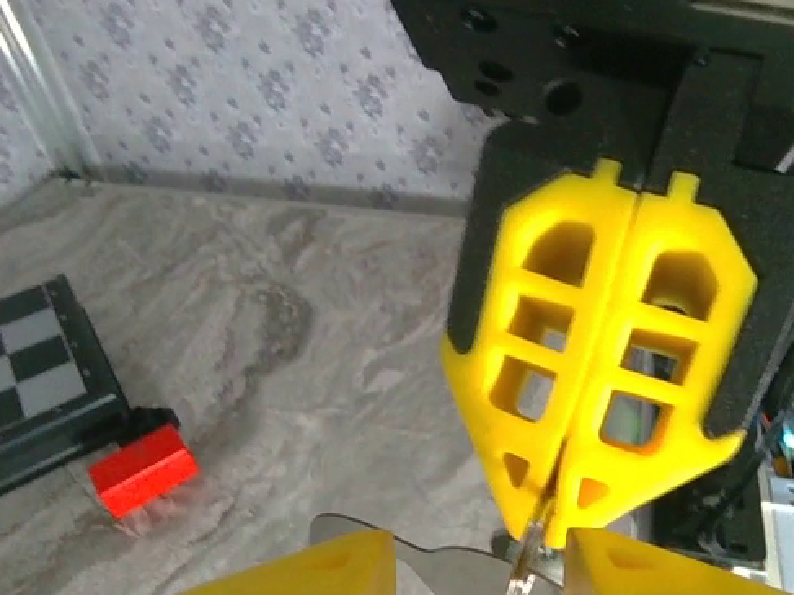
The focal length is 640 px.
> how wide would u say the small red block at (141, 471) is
0.039 meters
